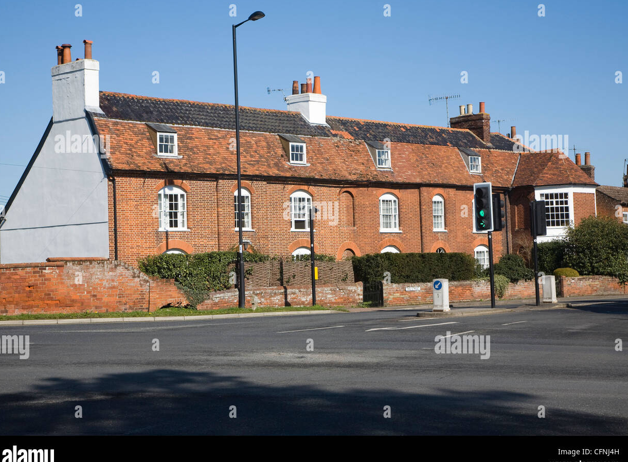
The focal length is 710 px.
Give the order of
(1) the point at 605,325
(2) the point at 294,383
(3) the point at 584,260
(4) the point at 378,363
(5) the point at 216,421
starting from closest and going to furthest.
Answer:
(5) the point at 216,421
(2) the point at 294,383
(4) the point at 378,363
(1) the point at 605,325
(3) the point at 584,260

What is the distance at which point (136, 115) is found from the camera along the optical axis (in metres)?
34.6

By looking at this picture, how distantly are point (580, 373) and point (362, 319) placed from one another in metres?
11.8

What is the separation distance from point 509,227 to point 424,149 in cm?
817

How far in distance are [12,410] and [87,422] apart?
125cm

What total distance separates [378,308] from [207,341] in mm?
15887

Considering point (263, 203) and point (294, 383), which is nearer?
point (294, 383)

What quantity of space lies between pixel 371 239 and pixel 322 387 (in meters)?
30.7

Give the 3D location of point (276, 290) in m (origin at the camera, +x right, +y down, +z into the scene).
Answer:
(-1.60, 2.57, 30.68)

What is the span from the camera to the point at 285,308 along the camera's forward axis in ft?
95.2

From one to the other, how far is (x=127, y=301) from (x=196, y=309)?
2.69 meters

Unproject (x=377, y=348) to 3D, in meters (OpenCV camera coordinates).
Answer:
(1.25, 2.31, 14.01)

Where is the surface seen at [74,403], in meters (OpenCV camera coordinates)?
(-2.84, 2.04, 8.40)

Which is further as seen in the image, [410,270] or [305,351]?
[410,270]

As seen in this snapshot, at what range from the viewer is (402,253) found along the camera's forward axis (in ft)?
121

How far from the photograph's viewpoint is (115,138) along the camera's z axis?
32579mm

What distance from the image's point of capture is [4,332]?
18180 millimetres

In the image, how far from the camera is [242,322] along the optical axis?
21847mm

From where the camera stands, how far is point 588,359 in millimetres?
12172

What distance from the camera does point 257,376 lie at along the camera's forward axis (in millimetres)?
10334

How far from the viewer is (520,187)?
4643 centimetres

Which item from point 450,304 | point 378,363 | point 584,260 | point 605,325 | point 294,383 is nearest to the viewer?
point 294,383

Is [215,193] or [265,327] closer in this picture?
[265,327]
